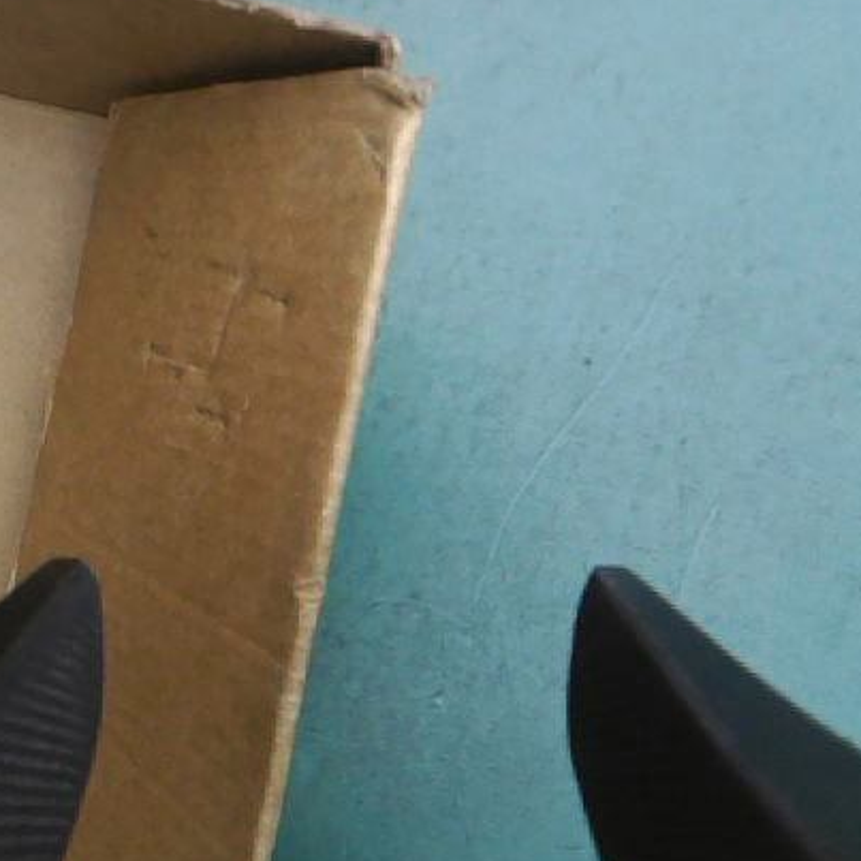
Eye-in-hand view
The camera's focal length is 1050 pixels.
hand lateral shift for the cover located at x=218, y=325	2 cm to the left.
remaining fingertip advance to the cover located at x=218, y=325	7 cm.
